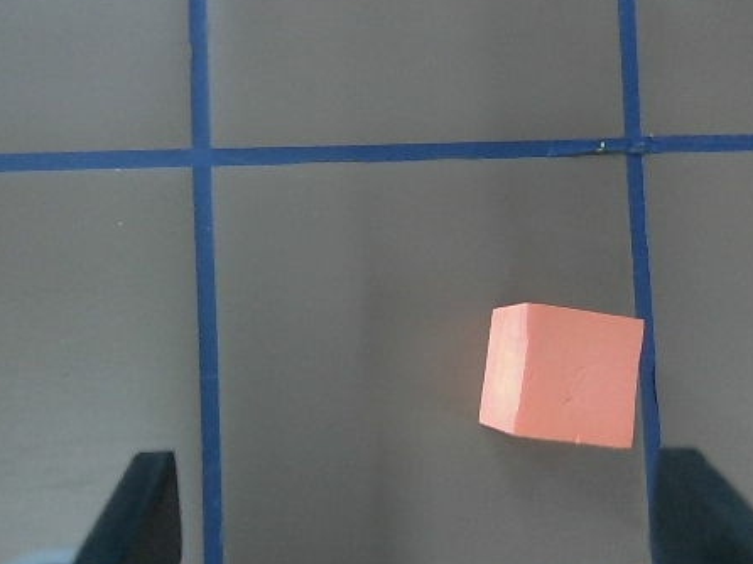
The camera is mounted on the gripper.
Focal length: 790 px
the orange block aperture needed: 3.0 in
estimated depth of the orange block: 14.6 in
